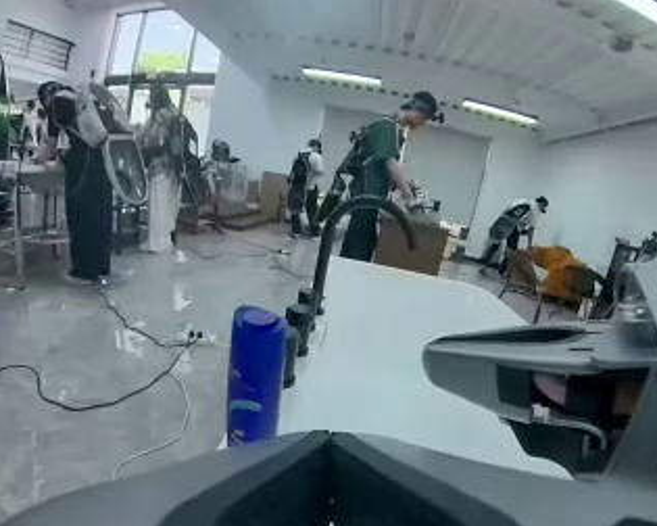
### Along the viewing direction, how far away is the bottle at (255, 370), in cm? Roughly is fine.
24 cm.

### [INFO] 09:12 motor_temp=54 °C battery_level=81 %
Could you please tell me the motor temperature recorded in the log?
The recorded motor temperature is 54 °C.

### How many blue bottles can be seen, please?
One blue bottle.

### I'd like the distance from the camera to the surface at (40, 195). Answer in cm. Roughly is fine.
186 cm.

### Measure how far the surface at (126, 320) and the surface at (341, 293) are from each other. Answer in cm. Roughly is fine.
134 cm.

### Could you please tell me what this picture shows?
It shows a bright indoor workspace seen from a gripper, with a white tabletop in front and several people working in the background.

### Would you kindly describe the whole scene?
A blue bottle and a dark curved faucet-like pipe stand by a white surface, with grey gripper parts at the edges of the view. Behind them, several people, some wearing backpack-like gear, are standing or bending over in a white-walled room. Cables lie across the shiny grey floor, and there are tall windows on the left.

